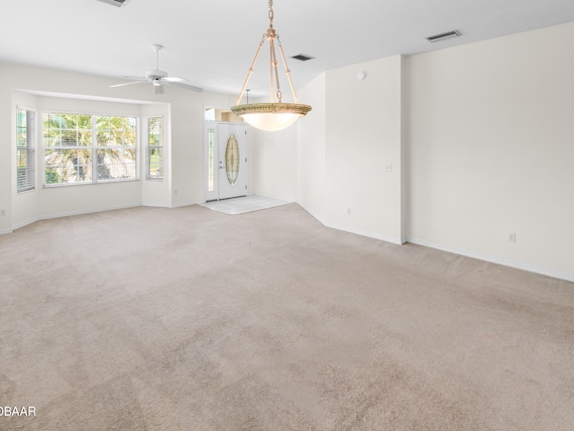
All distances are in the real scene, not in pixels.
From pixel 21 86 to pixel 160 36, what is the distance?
3.18 m

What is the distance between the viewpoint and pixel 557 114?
375 cm

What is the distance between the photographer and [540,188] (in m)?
3.94

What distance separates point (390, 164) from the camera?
5115 mm

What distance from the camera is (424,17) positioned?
348 cm

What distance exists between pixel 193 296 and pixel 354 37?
3418 millimetres

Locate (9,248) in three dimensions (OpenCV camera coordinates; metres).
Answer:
(-3.84, 0.46, 4.67)

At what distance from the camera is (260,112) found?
7.71 ft

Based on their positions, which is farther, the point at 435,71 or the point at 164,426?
the point at 435,71

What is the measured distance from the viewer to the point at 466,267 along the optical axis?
416 cm

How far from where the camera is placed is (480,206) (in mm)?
4442

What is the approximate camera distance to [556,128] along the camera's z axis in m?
3.78

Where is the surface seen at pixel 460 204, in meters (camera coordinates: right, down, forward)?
(2.28, -0.15, 4.63)

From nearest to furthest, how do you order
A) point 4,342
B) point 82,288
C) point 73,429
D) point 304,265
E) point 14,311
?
point 73,429 < point 4,342 < point 14,311 < point 82,288 < point 304,265

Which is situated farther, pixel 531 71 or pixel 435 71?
pixel 435 71

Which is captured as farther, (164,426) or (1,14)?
(1,14)

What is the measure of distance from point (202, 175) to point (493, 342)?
276 inches

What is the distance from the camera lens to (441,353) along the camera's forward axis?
2394 mm

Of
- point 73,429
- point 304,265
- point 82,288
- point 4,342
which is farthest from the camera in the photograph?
point 304,265

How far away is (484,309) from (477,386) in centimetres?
121

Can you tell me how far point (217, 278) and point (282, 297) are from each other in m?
0.85

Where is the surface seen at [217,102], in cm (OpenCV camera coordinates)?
(-167, -271, 825)

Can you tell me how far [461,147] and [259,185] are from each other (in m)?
5.69
